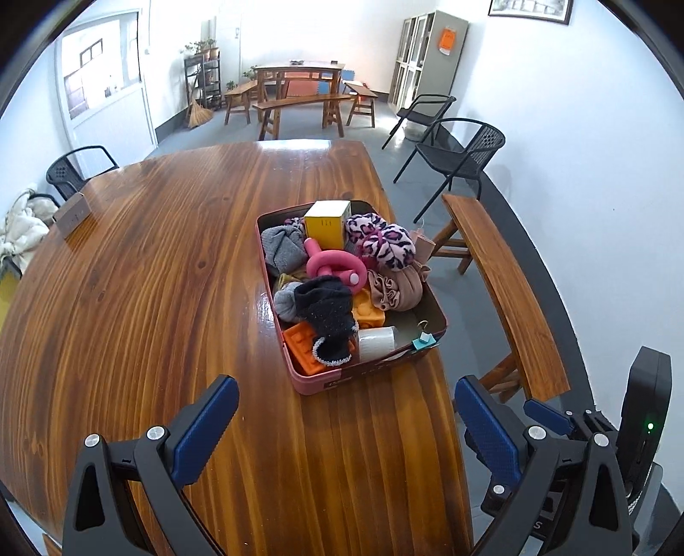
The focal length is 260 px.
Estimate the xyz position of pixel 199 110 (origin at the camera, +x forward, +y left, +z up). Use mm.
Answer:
(2413, 1960, 2536)

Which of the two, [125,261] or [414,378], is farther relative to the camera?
[125,261]

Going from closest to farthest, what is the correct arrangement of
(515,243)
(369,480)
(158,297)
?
(369,480) < (158,297) < (515,243)

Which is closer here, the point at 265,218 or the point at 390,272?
the point at 390,272

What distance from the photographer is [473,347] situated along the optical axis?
1.171 meters

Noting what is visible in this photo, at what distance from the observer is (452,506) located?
20.8cm

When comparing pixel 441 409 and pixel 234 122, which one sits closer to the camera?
pixel 441 409

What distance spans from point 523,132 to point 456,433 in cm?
203.0

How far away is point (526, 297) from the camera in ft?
2.660

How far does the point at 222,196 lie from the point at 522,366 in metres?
0.913

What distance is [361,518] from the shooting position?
199 mm

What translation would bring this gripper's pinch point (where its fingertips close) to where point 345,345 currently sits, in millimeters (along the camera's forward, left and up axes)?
(100, 0, -6)

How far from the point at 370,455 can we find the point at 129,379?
12.17 inches

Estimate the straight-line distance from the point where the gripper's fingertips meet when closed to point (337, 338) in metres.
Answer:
0.101

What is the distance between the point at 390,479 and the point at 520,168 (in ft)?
6.550

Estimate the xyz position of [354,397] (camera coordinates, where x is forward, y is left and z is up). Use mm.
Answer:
(276, -9, -108)

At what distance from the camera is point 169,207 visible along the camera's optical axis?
427 mm

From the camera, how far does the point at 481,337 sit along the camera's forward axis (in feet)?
3.958

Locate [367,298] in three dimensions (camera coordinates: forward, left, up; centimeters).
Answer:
(28.0, -2.2, 0.2)

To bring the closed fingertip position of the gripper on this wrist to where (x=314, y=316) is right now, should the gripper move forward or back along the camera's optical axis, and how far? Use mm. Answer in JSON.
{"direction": "forward", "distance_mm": 95}

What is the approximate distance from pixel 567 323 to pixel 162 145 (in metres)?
4.067

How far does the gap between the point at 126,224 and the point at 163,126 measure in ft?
10.388

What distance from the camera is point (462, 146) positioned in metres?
2.142

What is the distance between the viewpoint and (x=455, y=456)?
0.797 ft

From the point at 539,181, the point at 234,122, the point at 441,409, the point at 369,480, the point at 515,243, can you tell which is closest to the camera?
the point at 369,480

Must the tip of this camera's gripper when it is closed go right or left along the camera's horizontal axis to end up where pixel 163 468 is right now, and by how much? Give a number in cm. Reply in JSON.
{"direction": "left", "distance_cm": 5.0}

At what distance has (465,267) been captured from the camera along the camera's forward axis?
1.396 m
